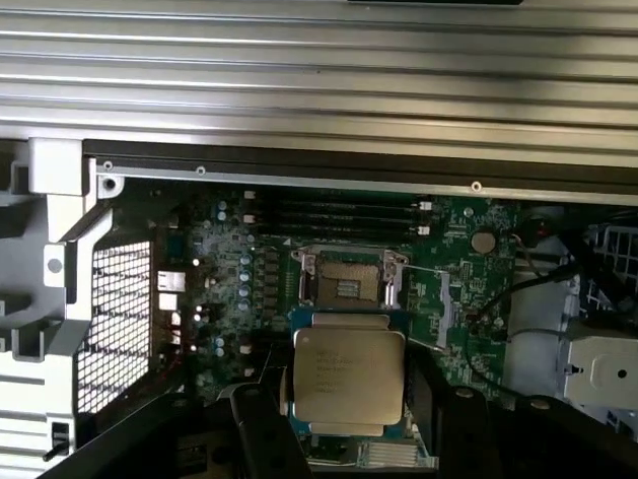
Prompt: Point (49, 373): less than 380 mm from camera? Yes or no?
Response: Yes

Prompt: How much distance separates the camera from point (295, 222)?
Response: ~352 mm

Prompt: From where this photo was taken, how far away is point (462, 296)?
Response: ~349 mm

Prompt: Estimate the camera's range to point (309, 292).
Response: ~355 mm

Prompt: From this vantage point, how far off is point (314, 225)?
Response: ~351 mm

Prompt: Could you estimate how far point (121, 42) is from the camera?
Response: ~368 mm

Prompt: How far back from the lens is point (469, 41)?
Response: ~353 mm

